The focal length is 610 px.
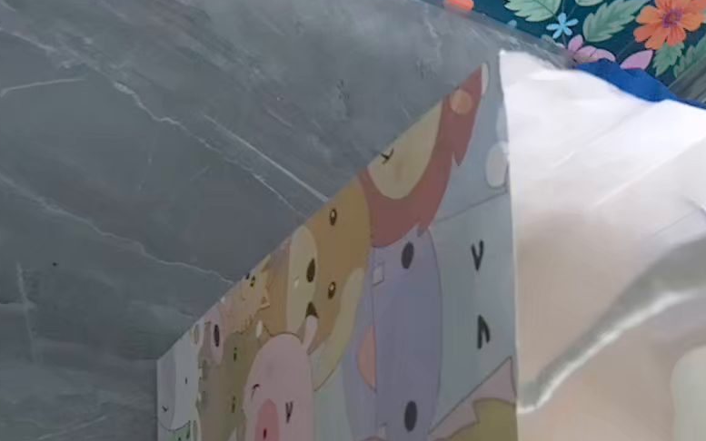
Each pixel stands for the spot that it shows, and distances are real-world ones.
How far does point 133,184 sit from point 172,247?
0.136 feet

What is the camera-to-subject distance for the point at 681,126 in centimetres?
16.0

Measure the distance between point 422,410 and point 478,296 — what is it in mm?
25

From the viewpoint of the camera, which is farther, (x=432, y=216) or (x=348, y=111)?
(x=348, y=111)

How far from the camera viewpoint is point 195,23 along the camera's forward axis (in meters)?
0.48

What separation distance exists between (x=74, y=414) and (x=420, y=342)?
0.888 ft

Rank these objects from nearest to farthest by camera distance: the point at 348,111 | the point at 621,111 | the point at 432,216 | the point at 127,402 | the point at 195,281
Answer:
the point at 432,216 < the point at 621,111 < the point at 127,402 < the point at 195,281 < the point at 348,111

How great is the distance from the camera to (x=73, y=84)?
425 millimetres

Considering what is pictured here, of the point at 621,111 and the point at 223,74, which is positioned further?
the point at 223,74

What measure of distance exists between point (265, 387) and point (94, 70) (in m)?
0.30

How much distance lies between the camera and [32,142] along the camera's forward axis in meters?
0.40

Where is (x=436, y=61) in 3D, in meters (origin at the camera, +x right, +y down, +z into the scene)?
(0.079, -0.133, 0.567)

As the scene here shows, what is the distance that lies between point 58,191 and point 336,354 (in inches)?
11.14

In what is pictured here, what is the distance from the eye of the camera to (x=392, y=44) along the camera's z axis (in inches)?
21.84

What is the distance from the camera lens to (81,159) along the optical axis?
40.4 cm

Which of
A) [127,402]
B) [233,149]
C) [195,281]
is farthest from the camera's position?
[233,149]

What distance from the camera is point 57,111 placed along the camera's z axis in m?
0.41

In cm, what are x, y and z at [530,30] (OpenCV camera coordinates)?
(19.9, -19.8, 67.7)

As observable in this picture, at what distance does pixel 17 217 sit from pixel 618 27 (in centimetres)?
59.5

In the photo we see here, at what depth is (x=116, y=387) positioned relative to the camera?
0.35 metres

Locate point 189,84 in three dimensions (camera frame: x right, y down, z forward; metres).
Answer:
(-0.099, -0.080, 0.456)

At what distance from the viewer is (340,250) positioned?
0.524 ft
